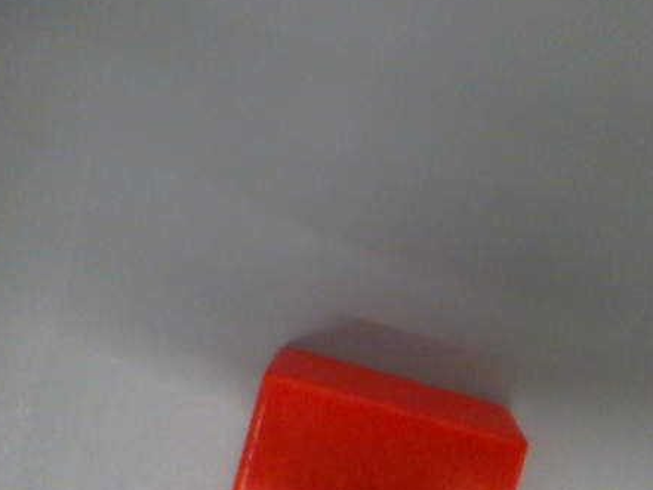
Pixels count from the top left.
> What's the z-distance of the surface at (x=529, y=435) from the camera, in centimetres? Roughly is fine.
16
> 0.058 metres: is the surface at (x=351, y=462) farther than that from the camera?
yes
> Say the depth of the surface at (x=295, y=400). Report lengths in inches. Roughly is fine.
5
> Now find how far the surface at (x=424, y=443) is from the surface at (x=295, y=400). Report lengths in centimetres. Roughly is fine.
2
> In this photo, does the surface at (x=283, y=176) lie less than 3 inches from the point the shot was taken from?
no
